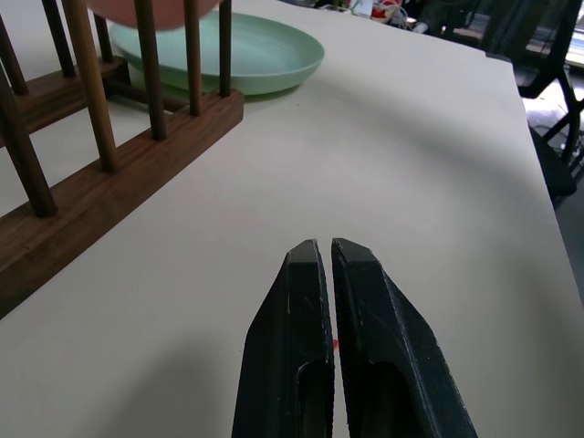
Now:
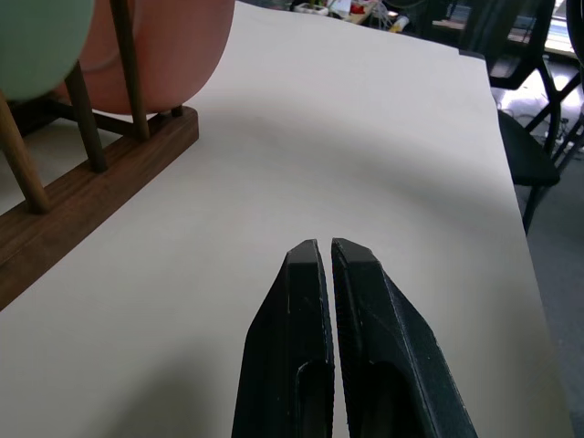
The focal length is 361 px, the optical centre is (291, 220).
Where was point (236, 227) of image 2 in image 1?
[284, 198]
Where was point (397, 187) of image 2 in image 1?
[432, 172]
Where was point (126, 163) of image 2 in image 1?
[183, 134]
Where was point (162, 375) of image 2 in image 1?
[228, 317]
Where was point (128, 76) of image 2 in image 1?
[190, 53]
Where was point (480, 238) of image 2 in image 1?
[512, 221]
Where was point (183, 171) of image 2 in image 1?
[231, 147]
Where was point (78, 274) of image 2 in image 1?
[143, 229]
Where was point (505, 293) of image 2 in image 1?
[538, 270]
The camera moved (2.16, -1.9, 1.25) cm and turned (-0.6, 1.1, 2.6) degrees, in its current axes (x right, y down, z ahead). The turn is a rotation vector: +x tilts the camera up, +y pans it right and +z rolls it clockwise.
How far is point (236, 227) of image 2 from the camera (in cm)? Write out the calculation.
Same point in image 1: (284, 198)
Lens distortion: small
With the camera's turn undone = (284, 198) rotated by (0.6, -1.1, -2.6) degrees = (276, 195)
Disparity in x = 276 - 236 = 40 px
Pixels from centre = 276 - 291 = -15 px
Depth = (focal length · move right - pixels from centre · move ahead) / disparity = (361 · 2.16 - (-15) · 1.25) / 40 = (779.76 - (-18.75)) / 40 = 798.51 / 40 = 20.0 cm
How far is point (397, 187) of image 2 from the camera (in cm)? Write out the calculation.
Same point in image 1: (432, 172)
Lens distortion: small
With the camera's turn undone = (432, 172) rotated by (0.6, -1.1, -2.6) degrees = (422, 162)
Disparity in x = 422 - 397 = 25 px
Pixels from centre = 422 - 291 = 131 px
Depth = (focal length · move right - pixels from centre · move ahead) / disparity = (361 · 2.16 - 131 · 1.25) / 25 = (779.76 - 163.75) / 25 = 616.01 / 25 = 24.6 cm
